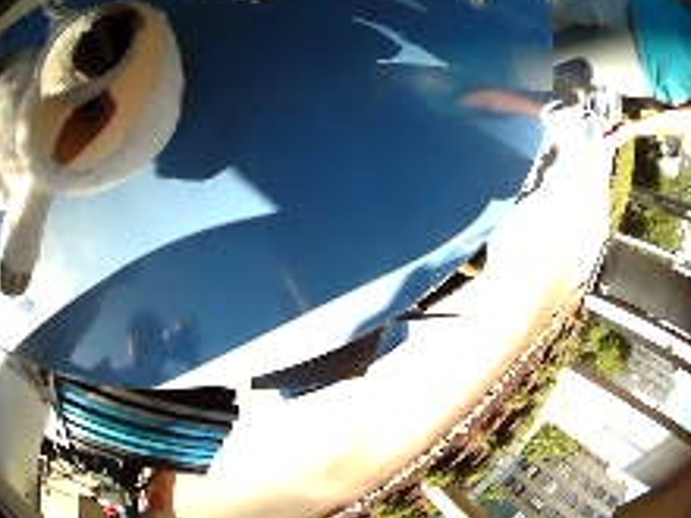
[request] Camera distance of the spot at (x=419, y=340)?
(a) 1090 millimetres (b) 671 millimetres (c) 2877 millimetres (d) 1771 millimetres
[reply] d
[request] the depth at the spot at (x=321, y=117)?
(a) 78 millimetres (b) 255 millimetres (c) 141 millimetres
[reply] c
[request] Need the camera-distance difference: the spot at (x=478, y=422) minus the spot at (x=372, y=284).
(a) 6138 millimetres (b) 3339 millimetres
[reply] b
